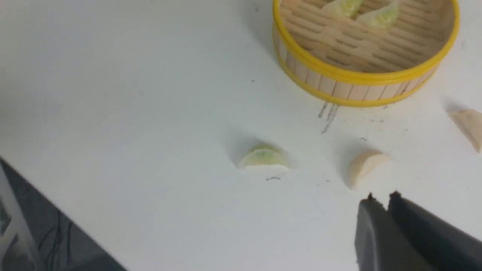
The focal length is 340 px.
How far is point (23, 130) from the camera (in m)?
0.455
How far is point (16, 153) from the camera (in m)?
0.444
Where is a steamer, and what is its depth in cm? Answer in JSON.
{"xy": [357, 77], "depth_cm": 37.9}
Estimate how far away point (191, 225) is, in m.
0.392
